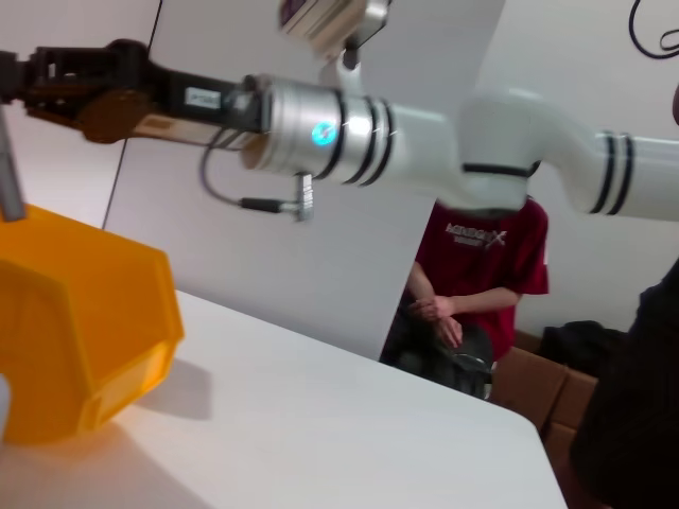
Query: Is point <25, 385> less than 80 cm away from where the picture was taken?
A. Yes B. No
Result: A. Yes
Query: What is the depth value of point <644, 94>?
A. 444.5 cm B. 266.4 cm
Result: B. 266.4 cm
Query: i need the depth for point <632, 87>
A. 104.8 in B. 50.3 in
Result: A. 104.8 in
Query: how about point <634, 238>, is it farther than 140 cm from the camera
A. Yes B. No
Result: A. Yes
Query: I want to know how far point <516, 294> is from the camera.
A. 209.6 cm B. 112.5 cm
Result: A. 209.6 cm
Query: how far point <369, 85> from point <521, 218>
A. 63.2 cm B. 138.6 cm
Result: B. 138.6 cm
